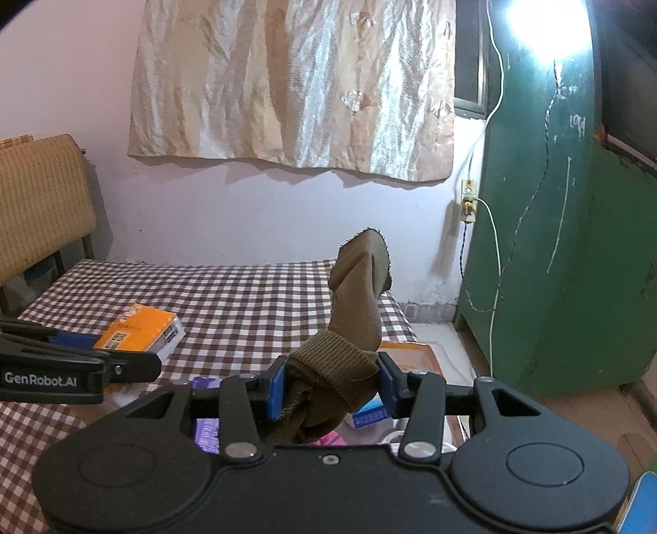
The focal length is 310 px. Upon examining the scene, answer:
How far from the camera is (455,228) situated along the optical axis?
3.790 feet

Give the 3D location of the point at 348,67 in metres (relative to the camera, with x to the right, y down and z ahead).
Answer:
(0.061, -0.752, 0.862)

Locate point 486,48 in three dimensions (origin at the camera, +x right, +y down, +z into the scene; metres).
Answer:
(0.602, -0.915, 0.799)

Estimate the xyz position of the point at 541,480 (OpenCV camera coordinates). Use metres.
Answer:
(0.041, 0.038, 0.039)

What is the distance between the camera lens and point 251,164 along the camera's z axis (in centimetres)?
101.8

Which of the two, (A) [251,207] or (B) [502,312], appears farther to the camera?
(A) [251,207]

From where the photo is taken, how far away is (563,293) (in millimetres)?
600

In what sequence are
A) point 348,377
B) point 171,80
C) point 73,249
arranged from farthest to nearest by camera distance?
point 73,249 > point 171,80 > point 348,377

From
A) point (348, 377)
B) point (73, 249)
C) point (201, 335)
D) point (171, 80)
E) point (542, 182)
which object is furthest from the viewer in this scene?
point (73, 249)

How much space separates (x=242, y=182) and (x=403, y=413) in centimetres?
110.1

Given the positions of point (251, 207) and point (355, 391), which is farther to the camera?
point (251, 207)

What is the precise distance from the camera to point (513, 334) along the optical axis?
80.3cm

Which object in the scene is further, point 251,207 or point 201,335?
point 251,207

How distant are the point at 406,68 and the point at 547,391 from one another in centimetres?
116.8

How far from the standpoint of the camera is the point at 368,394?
4.36 inches

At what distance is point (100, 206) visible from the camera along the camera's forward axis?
1.026 meters

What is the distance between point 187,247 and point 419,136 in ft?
3.290

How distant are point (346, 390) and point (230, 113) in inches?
43.21

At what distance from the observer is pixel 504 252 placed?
34.57 inches

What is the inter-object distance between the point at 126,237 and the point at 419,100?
1305 mm

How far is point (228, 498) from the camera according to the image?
4.2 cm

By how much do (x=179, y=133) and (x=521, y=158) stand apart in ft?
3.789

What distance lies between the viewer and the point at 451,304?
1.280 meters
